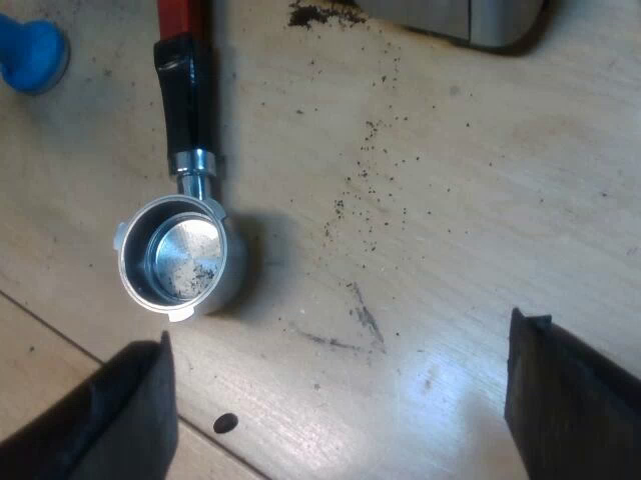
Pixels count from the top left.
From this vantage point, how far off is the spot at pixel [89, 372]? Answer in a sentence. In this image, the depth of the spot at pixel [89, 372] is roughly 35.3cm.
Would the spot at pixel [603, 107] be more than 10cm from the camera in this shot? Yes
In this picture, how far from the camera is the spot at pixel [393, 85]? Answer in a sentence. Along the camera's viewing axis, the spot at pixel [393, 85] is 32.3cm out.
How far off is the spot at pixel [181, 164] from whoever took this picture? Answer in a sentence. The camera is separated from the spot at pixel [181, 164] by 33.3cm.
What distance separates the spot at pixel [403, 115] from the camera? Answer in a sentence. The camera's distance to the spot at pixel [403, 115] comes out to 31.7cm.
